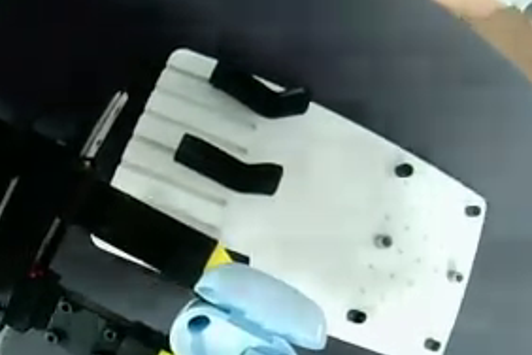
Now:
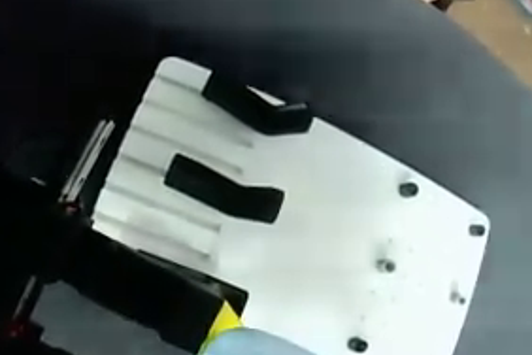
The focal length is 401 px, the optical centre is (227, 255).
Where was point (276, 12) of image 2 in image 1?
[279, 7]
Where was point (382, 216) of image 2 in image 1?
[378, 194]
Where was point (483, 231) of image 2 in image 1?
[480, 211]
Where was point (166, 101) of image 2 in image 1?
[177, 88]
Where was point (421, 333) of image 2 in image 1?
[420, 308]
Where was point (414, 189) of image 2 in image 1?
[409, 170]
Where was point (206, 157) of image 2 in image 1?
[213, 138]
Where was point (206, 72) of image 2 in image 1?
[213, 62]
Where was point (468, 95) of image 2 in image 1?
[465, 84]
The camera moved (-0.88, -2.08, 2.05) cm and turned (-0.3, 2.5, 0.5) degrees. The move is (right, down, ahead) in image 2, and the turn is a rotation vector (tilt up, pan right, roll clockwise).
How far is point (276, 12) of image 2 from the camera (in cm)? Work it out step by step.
Match in image 1: (279, 7)
Lens distortion: too large to triangulate
Estimated depth: about 26.8 cm
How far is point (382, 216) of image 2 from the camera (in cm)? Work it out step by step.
Match in image 1: (378, 194)
Lens distortion: too large to triangulate
Estimated depth: about 27.6 cm
